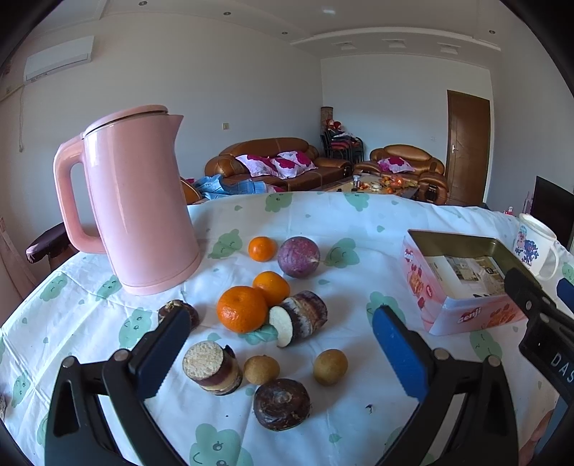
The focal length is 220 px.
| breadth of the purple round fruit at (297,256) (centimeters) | 5 |
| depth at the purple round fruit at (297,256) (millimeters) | 250 |
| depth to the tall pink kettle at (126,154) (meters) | 0.18 |
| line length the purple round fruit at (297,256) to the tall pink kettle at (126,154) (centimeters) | 23 |
